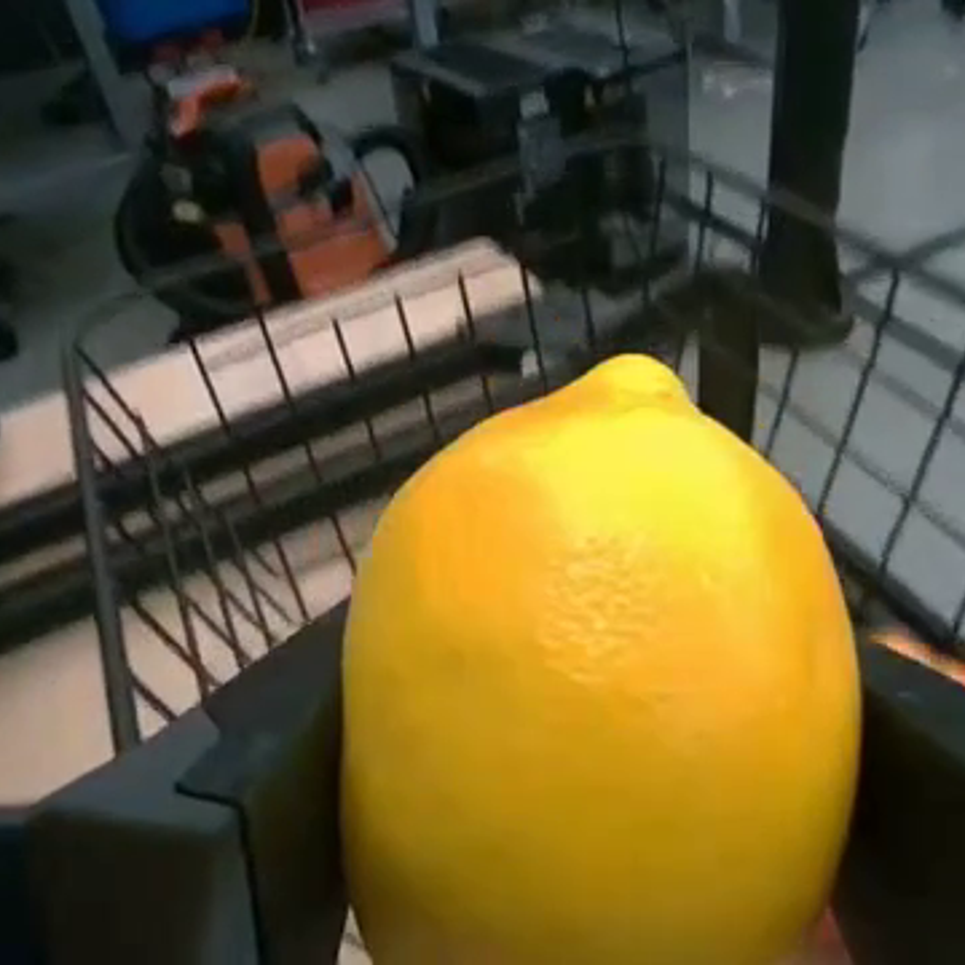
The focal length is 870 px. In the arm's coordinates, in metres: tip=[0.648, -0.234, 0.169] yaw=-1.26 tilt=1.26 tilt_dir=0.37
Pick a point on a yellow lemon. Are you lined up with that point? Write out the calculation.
Yellow lemon: pixel (596, 671)
Going straight down, the gripper lands at: (590, 634)
Gap right in the image ≈ 0.002 m
Gap up in the image ≈ -0.029 m
Image right, in the arm's axes = (cos(yaw), sin(yaw)) = (cos(-1.26), sin(-1.26)) = (0.306, -0.952)
Image up, in the arm's axes = (-sin(yaw), cos(yaw)) = (0.952, 0.306)
Move = gap right × image right + gap up × image up = 0.002 × (0.306, -0.952) + (-0.029) × (0.952, 0.306) = (-0.027, -0.011) m
Target = tip + move = (0.648, -0.234) + (-0.027, -0.011) = (0.621, -0.245) m
Distance to move = √((-0.027)² + (-0.011)²) = 0.029 m
Lined up (within 0.02 m)? 0.029 ≥ 0.02, so no
